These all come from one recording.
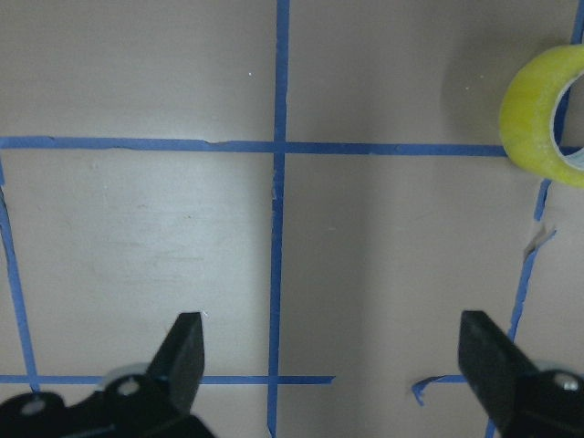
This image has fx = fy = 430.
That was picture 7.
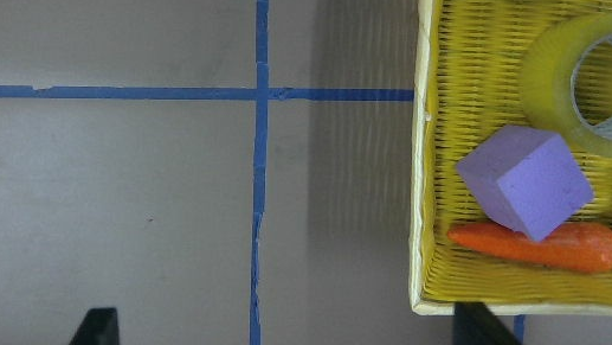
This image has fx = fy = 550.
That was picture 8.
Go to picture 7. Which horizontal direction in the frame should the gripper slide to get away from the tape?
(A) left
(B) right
A
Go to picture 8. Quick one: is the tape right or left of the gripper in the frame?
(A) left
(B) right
B
